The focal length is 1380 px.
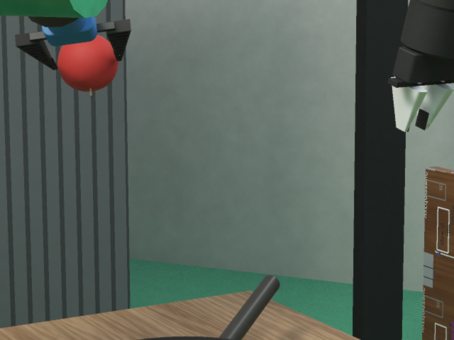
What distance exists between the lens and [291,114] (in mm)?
4448

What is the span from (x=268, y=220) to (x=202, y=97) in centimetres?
46.3

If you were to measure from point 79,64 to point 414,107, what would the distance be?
549 mm

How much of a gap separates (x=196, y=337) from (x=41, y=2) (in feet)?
1.302

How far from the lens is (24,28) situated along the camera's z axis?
259.2 centimetres

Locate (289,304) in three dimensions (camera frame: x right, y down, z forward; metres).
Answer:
(0.189, 0.411, 4.206)

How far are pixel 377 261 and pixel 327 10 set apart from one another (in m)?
1.233

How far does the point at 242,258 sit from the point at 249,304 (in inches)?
119.93

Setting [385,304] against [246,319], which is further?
[385,304]

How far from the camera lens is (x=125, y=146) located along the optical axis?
2732mm

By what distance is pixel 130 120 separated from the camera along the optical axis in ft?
15.466

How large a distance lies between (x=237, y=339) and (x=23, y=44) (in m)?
0.460

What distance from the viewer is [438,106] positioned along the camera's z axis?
1.377 m

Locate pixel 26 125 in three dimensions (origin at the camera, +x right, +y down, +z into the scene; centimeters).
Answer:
(-38.0, -8.4, 262.3)

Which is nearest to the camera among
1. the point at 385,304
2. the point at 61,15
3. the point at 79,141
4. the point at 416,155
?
the point at 61,15

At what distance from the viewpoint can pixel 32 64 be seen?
261.1 centimetres

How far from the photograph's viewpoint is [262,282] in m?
1.620

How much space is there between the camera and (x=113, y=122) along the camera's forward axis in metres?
2.712

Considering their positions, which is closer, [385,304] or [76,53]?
[76,53]

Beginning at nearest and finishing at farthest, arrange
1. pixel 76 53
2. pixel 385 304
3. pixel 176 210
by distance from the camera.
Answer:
pixel 76 53, pixel 385 304, pixel 176 210

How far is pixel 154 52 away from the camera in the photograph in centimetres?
463.0

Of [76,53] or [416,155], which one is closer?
[76,53]

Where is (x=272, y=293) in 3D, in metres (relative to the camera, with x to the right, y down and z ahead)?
(0.053, 0.145, 1.615)
